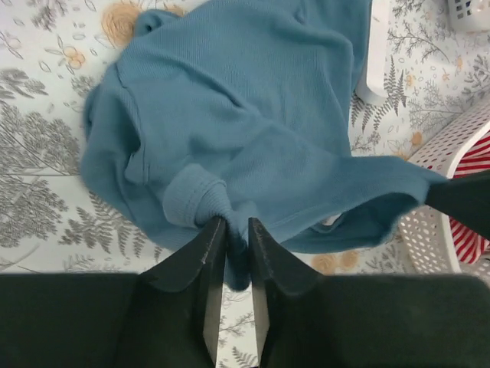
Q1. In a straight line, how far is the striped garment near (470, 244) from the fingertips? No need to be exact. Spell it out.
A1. Seventeen inches.

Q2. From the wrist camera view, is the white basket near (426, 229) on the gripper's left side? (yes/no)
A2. No.

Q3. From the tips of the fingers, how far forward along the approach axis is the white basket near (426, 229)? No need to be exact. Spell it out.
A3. Four inches.

